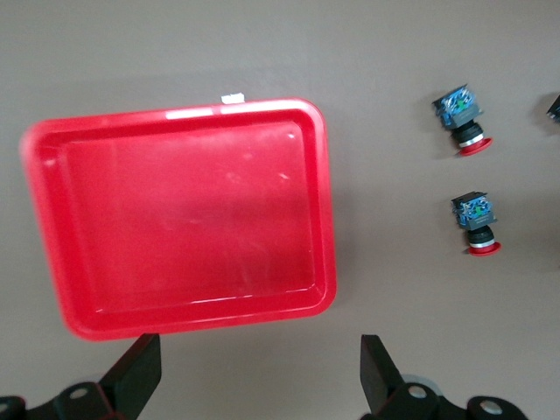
is the tray at (52, 263) further away than 60 centimetres from cam no
Estimate the distance from the camera to the surface at (318, 215). Reply in plain English. Looks like 41.0 centimetres.
From the camera, how far is the surface at (409, 199)? Reply in plain English. It's about 44.1 centimetres away.
Camera-to-surface at (378, 286) range? Reply in plain English. It's roughly 46.6 centimetres from the lens.
